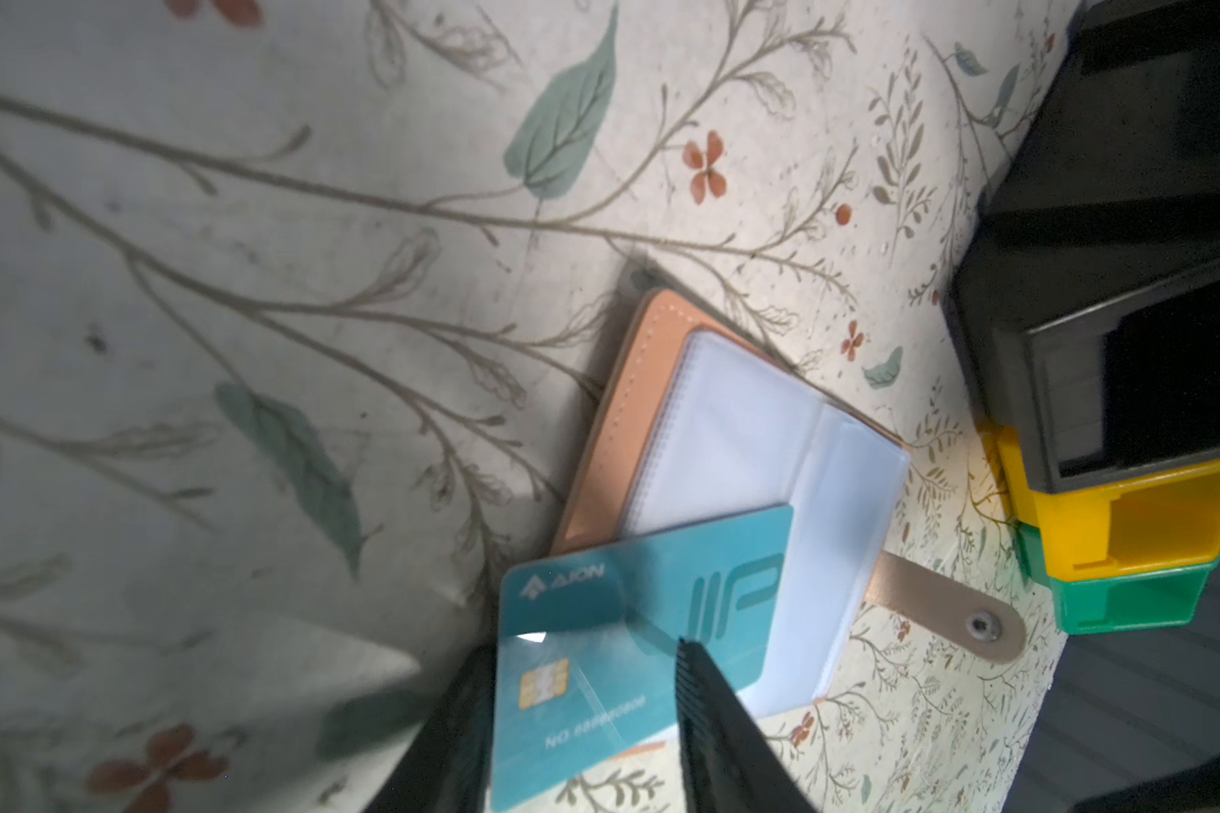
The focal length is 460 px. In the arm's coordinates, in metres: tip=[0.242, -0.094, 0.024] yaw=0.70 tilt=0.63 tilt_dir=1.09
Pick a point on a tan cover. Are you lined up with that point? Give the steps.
Tan cover: pixel (611, 423)
Where the gripper would land if it went straight down: (572, 656)
Offset right in the image ≈ 0.012 m
Offset up in the image ≈ 0.046 m
Image right, in the arm's axes = (cos(yaw), sin(yaw)) = (cos(0.70), sin(0.70)) = (0.765, 0.644)
Image up, in the arm's axes = (-sin(yaw), cos(yaw)) = (-0.644, 0.765)
Move = offset right × image right + offset up × image up = 0.012 × (0.765, 0.644) + 0.046 × (-0.644, 0.765) = (-0.020, 0.043) m
New position = tip + move = (0.242, -0.094) + (-0.020, 0.043) = (0.222, -0.051) m
Distance to move = √((-0.020)² + 0.043²) = 0.047 m
Lined up (within 0.02 m)? 0.047 ≥ 0.02, so no
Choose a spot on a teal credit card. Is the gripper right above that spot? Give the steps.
Teal credit card: pixel (641, 593)
Where the gripper would land if it went straight down: (572, 656)
Offset right in the image ≈ 0.018 m
Offset up in the image ≈ 0.008 m
Image right, in the arm's axes = (cos(yaw), sin(yaw)) = (cos(0.70), sin(0.70)) = (0.765, 0.644)
Image up, in the arm's axes = (-sin(yaw), cos(yaw)) = (-0.644, 0.765)
Move = offset right × image right + offset up × image up = 0.018 × (0.765, 0.644) + 0.008 × (-0.644, 0.765) = (0.009, 0.018) m
New position = tip + move = (0.242, -0.094) + (0.009, 0.018) = (0.251, -0.076) m
Distance to move = √(0.009² + 0.018²) = 0.02012 m
Lined up (within 0.02 m)? 0.02012 ≥ 0.02, so no
